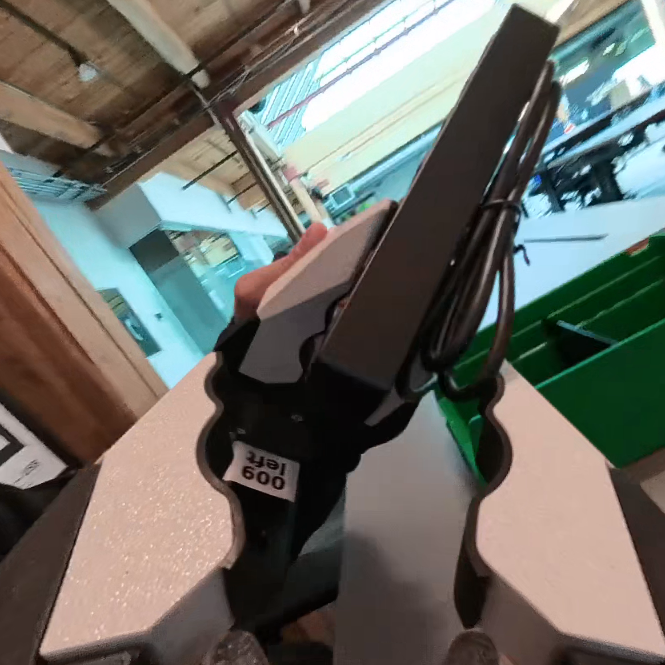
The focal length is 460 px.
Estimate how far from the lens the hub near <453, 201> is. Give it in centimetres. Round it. I'd estimate 13 cm.
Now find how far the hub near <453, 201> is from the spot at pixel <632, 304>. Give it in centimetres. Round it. My estimate is 48 cm.
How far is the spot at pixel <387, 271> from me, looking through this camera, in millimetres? 125 mm or so.
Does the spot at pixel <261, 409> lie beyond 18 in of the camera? no
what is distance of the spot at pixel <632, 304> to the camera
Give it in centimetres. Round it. Its depth is about 51 cm.
